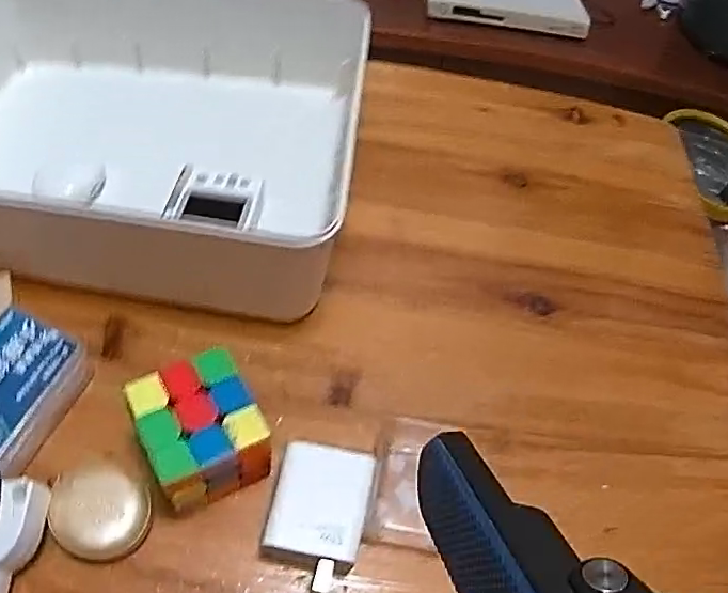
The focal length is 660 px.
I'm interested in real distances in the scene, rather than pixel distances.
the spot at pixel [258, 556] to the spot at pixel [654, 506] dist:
21.9cm.
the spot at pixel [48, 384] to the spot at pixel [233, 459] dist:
10.5cm.
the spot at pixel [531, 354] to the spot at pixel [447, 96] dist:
23.4cm.
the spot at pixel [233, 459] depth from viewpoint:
27.6cm.
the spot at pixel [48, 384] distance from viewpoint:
29.7cm.
